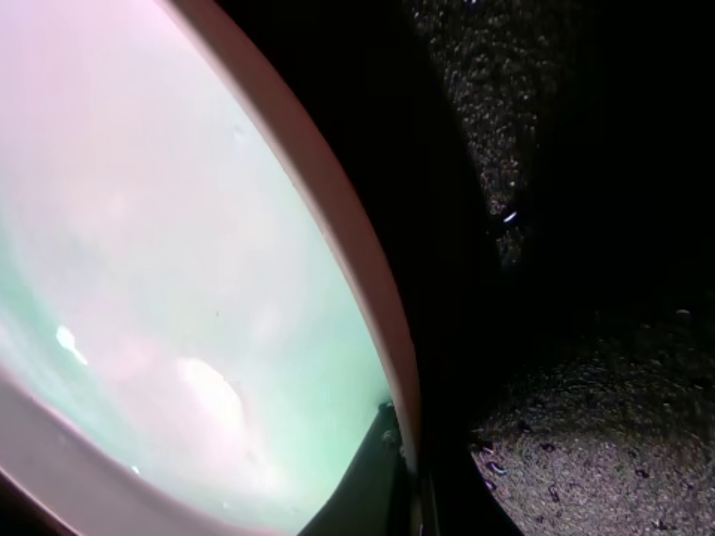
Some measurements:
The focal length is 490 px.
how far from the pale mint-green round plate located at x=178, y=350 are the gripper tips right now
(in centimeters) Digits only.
7.7
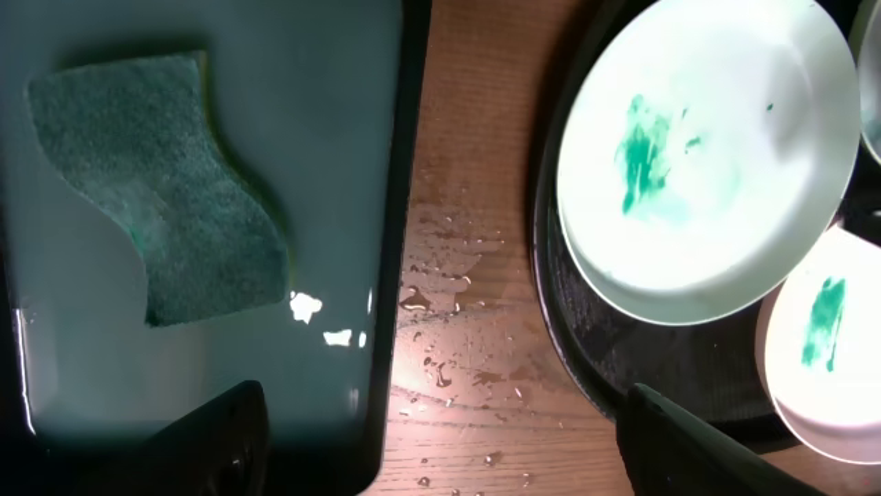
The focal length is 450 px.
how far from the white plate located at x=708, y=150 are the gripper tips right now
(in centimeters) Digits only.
24.1
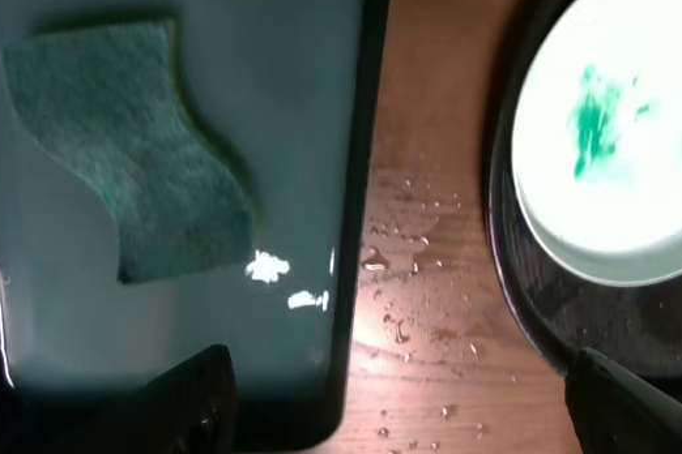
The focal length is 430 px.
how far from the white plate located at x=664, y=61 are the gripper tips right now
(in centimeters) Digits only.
24.8
